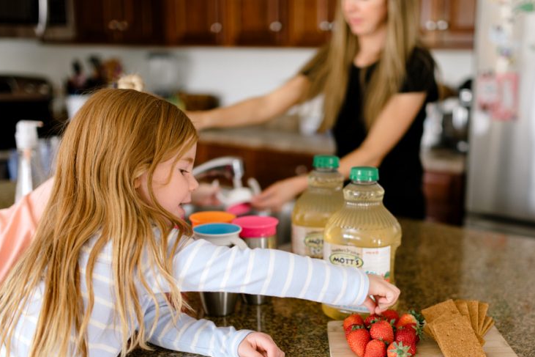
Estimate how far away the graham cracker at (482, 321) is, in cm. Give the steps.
Edges: (483, 302), (481, 337)
Actual size ≈ 5.7 cm
Apparent size = √((483 - 481)² + (337 - 302)²) = 35 px
Focal length ≈ 650 px
Depth = focal length · actual size / apparent size = 650 · 5.7 / 35 = 105.9 cm
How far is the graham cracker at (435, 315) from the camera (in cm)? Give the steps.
Edges: (424, 328), (459, 312)
Actual size ≈ 6.2 cm
Apparent size = √((459 - 424)² + (328 - 312)²) = 38 px
Depth = focal length · actual size / apparent size = 650 · 6.2 / 38 = 106.1 cm
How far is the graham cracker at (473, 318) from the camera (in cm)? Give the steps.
Edges: (476, 300), (476, 335)
Actual size ≈ 5.7 cm
Apparent size = 335 - 300 = 35 px
Depth = focal length · actual size / apparent size = 650 · 5.7 / 35 = 105.9 cm
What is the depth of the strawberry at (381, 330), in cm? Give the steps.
Edges: (369, 332), (394, 332)
Actual size ≈ 3.8 cm
Apparent size = 394 - 369 = 25 px
Depth = focal length · actual size / apparent size = 650 · 3.8 / 25 = 98.8 cm
